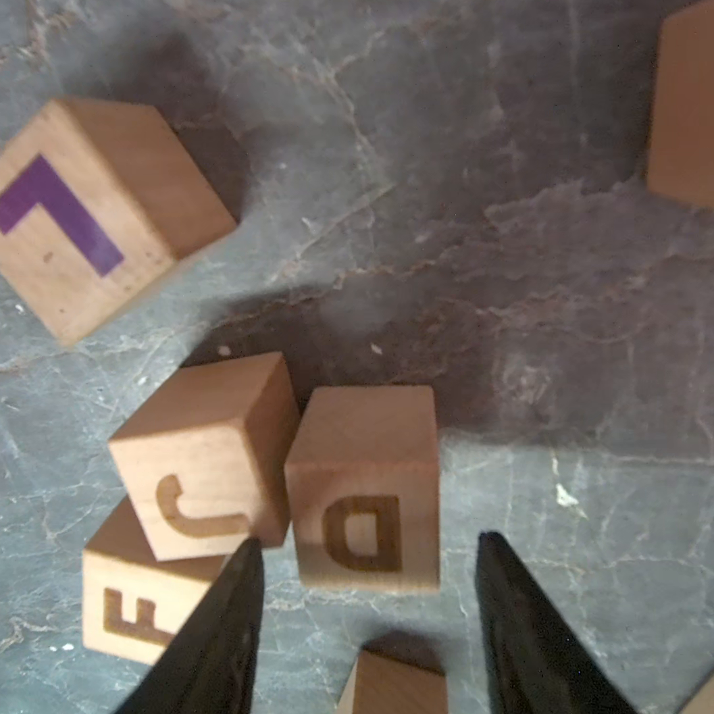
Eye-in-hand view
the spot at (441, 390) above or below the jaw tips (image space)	above
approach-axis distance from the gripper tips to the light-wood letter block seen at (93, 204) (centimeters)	1.1
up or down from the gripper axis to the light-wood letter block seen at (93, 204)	up
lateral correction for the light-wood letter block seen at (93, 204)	left
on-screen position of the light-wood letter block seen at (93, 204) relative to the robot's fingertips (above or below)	above
